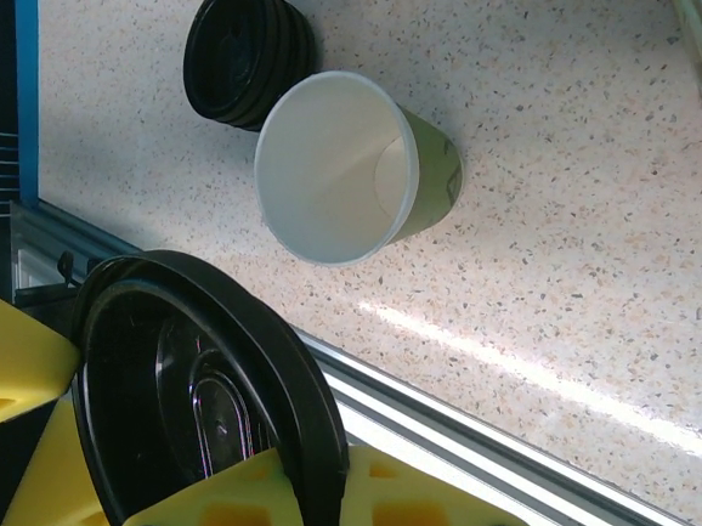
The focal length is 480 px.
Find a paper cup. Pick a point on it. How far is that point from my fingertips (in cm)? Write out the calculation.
Where the fingertips would meet: pixel (322, 473), depth ≈ 9.3 cm
Paper cup: pixel (355, 175), depth ≈ 30.7 cm
Ahead = object depth − fingertip depth = 30.7 − 9.3 = 21.4 cm
Right of the fingertips ≈ 2.4 cm
Down from the fingertips ≈ -11.3 cm
Distance = √(ahead² + right² + down²) = √(21.4² + 2.4² + (-11.3)²) = 24.3 cm
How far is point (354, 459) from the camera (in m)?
0.084
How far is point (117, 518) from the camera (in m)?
0.129
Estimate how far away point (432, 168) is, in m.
0.222
